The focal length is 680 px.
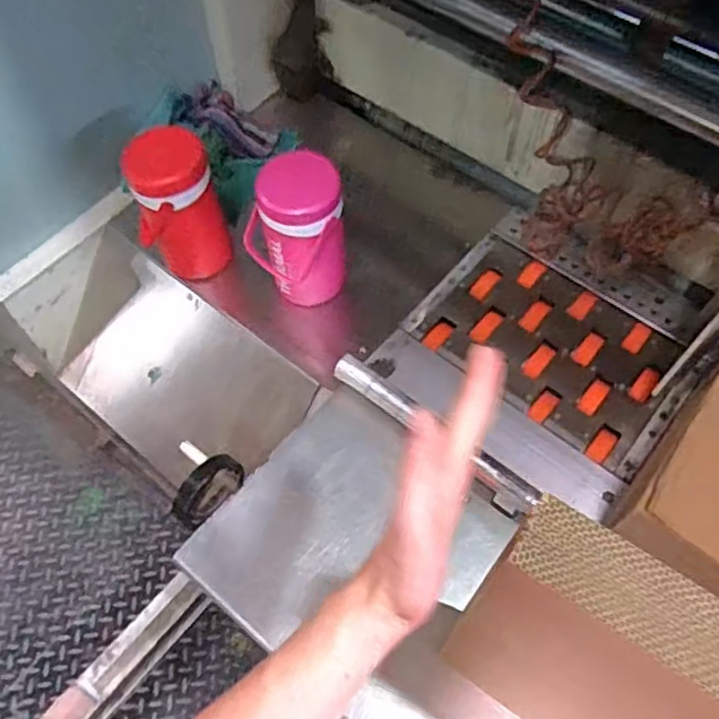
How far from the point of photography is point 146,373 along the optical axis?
1231 mm

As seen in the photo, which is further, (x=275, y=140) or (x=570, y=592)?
(x=275, y=140)

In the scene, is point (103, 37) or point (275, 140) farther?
point (275, 140)

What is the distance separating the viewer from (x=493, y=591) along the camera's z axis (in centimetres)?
84.0

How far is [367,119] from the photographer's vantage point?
1405mm

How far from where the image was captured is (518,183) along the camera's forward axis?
1220mm

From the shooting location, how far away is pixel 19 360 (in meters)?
1.728

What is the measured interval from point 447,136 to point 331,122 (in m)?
0.282

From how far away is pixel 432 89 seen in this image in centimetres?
124.6

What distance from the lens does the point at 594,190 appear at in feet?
3.284

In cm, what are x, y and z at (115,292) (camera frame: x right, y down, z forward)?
(-47.1, -13.0, 132.1)

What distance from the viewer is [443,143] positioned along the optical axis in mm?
1321

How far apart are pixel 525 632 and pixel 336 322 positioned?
577mm

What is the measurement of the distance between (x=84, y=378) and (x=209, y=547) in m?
0.660

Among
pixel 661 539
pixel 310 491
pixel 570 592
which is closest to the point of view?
pixel 570 592

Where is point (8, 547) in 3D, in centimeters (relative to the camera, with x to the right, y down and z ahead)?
(-81.5, 43.7, 158.6)

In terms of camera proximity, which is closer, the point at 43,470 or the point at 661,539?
the point at 661,539

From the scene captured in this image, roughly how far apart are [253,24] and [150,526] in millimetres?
1059

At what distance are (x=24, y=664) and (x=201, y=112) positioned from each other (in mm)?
1192

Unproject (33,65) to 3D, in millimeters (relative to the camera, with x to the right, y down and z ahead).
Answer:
(-487, -440, 1021)

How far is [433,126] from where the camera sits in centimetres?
130.3

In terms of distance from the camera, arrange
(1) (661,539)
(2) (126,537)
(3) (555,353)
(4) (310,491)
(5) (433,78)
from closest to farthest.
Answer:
(1) (661,539) → (4) (310,491) → (3) (555,353) → (5) (433,78) → (2) (126,537)

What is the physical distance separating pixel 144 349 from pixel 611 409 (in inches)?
31.49
